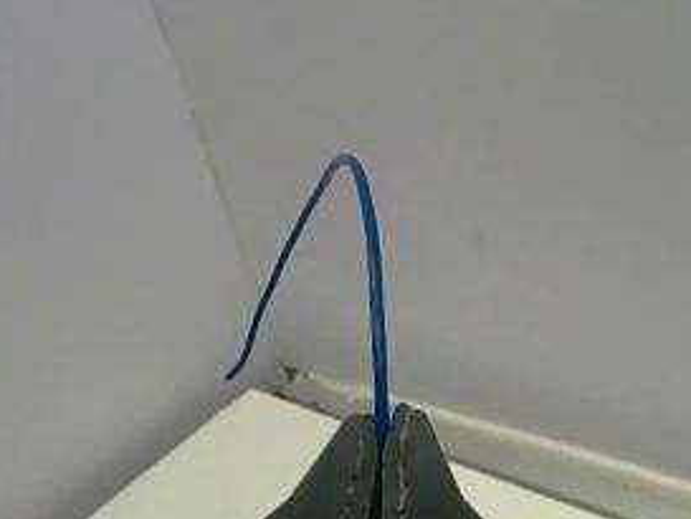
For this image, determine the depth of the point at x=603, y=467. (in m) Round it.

0.55

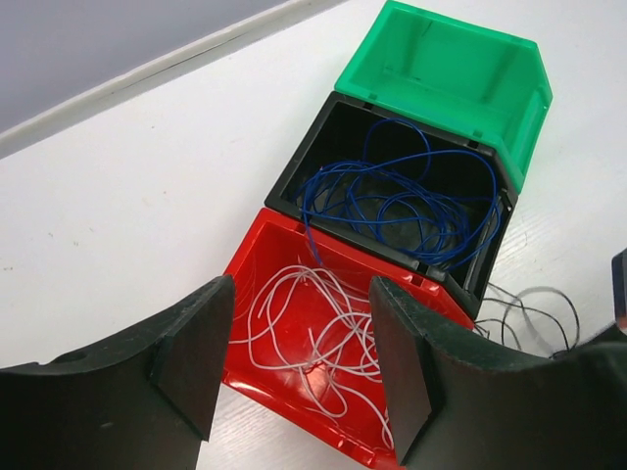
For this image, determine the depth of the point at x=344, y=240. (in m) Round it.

0.27

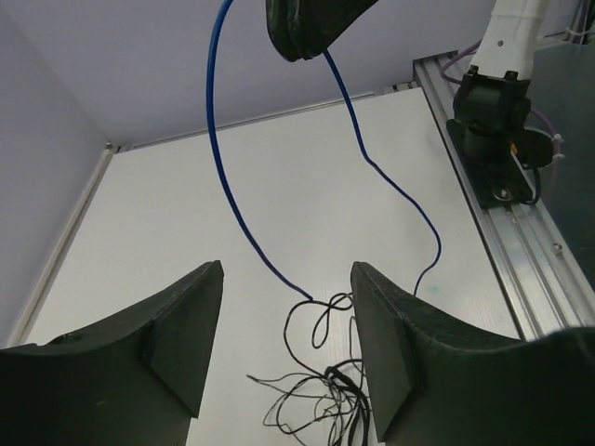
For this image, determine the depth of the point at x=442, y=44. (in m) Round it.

0.73

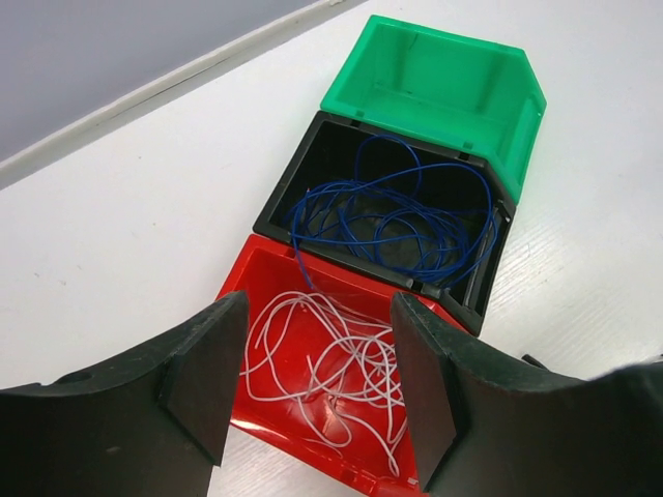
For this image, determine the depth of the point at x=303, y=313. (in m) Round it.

0.34

